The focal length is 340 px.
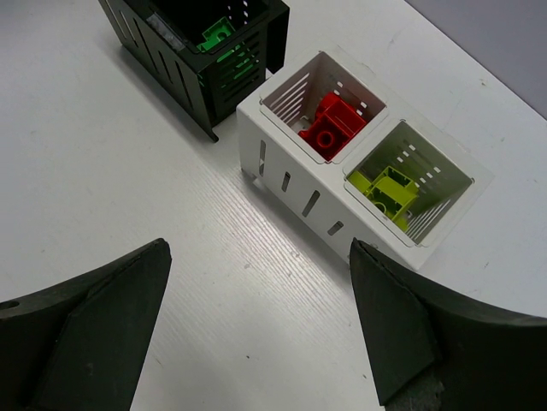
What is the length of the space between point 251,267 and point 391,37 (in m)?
0.362

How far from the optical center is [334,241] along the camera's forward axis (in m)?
0.332

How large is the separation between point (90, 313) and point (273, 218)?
0.299 meters

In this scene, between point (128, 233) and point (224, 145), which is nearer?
point (128, 233)

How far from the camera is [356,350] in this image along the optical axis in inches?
13.71

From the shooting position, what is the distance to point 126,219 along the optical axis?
14.62 inches

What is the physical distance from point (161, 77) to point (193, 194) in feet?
0.454

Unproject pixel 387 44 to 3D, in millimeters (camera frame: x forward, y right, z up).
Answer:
(450, 154, 224)

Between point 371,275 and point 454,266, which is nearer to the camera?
point 371,275

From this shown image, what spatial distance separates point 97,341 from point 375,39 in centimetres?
48.6

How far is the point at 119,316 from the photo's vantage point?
102 mm

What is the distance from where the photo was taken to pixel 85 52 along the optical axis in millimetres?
425

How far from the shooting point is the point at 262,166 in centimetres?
33.1

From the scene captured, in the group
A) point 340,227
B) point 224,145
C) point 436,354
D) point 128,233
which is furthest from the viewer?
point 224,145

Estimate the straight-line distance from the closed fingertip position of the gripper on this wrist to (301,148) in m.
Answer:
0.132

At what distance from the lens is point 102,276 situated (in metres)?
0.099

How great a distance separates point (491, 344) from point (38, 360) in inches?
3.34

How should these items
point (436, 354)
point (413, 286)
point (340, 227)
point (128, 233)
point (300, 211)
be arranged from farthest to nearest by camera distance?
point (128, 233)
point (300, 211)
point (340, 227)
point (413, 286)
point (436, 354)

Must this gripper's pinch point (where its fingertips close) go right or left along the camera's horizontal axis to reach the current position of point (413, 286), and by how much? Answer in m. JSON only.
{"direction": "right", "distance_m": 0.045}

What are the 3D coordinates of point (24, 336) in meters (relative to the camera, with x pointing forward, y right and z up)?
(0.063, -0.047, -0.024)

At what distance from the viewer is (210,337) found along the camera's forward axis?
34.4 centimetres

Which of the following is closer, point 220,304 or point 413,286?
point 413,286

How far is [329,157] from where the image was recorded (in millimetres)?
283

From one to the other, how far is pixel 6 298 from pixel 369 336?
387mm

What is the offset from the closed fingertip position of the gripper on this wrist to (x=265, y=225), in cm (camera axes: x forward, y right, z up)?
(22.8, -0.3, 0.0)

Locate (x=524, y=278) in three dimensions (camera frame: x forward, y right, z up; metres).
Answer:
(0.377, 0.286, -0.078)

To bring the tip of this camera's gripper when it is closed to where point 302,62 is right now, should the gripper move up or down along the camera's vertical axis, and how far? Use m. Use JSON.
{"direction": "up", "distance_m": 0.142}
